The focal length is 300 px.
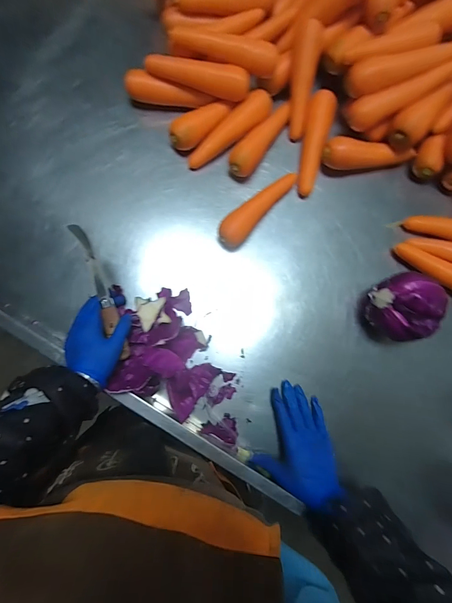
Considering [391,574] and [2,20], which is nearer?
[391,574]

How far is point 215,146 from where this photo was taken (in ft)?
1.802

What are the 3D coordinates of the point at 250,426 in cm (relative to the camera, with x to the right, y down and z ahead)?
(4.1, 20.8, 50.1)

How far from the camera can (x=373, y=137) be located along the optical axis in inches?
22.23

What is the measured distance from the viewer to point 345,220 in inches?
22.33

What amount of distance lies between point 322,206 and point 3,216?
579 millimetres

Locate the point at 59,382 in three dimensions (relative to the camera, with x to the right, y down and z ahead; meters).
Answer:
(-0.201, 0.098, 0.363)

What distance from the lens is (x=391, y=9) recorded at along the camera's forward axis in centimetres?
50.9

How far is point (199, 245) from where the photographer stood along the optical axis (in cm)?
54.8

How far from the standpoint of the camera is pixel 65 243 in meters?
0.531

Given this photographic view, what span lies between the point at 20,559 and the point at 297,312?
45.3 centimetres

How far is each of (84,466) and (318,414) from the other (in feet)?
1.154

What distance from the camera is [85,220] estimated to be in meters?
0.535

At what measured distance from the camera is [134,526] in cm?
20.6

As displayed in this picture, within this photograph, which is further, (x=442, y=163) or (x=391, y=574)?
(x=442, y=163)

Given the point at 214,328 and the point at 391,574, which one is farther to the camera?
the point at 214,328

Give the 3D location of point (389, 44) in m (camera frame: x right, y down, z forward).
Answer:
(0.281, -0.442, 0.519)

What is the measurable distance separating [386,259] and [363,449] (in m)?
0.339

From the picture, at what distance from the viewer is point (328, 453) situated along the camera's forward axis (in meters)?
0.478

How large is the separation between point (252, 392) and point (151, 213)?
36.3cm

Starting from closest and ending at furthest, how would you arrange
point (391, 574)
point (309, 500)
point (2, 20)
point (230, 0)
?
point (391, 574) < point (309, 500) < point (230, 0) < point (2, 20)

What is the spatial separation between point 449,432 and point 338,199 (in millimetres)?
489

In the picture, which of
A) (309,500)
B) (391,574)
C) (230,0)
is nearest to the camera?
(391,574)
